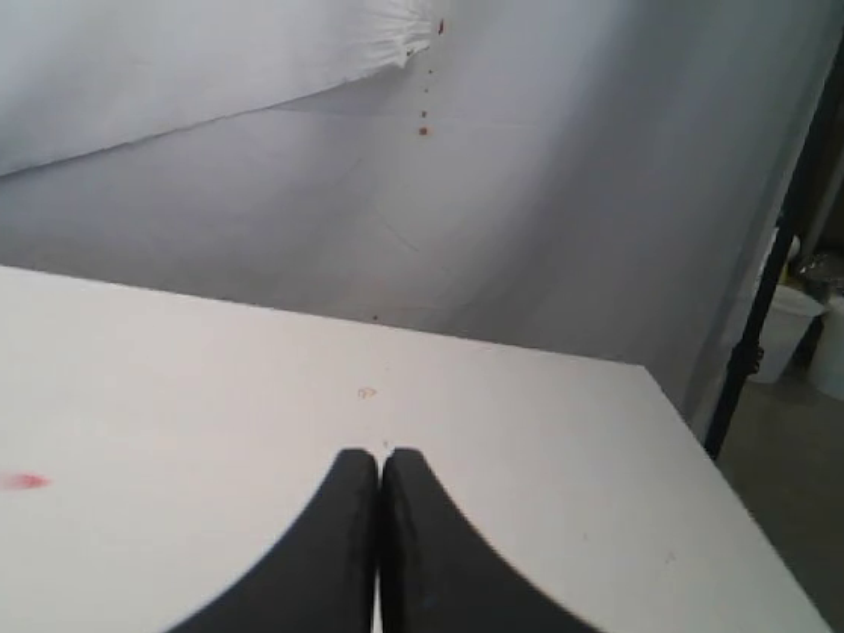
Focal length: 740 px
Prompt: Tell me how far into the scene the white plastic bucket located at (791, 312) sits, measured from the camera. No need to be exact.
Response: 96 inches

